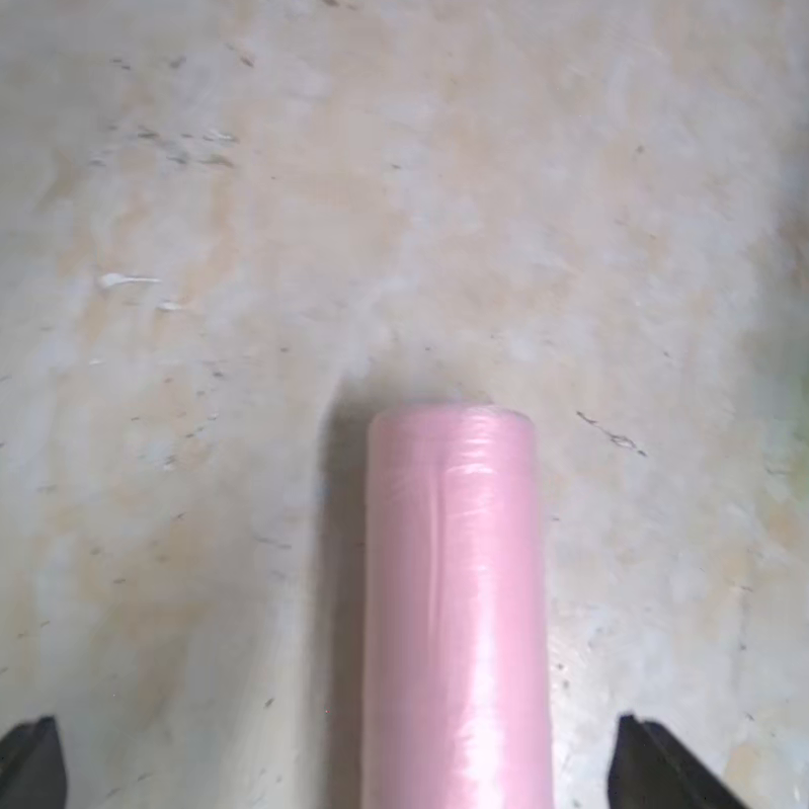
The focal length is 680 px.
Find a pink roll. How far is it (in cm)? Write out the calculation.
Location: (458, 807)
Edges: (362, 689), (548, 689)
Size in pixels = 548 − 362 = 186 px
Physical size ≈ 4.6 cm
Depth = focal length × physical size ÷ size in pixels = 680 × 4.6 ÷ 186 = 16.8 cm
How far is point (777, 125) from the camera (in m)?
0.30
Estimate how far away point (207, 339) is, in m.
0.23
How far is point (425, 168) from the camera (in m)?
0.26
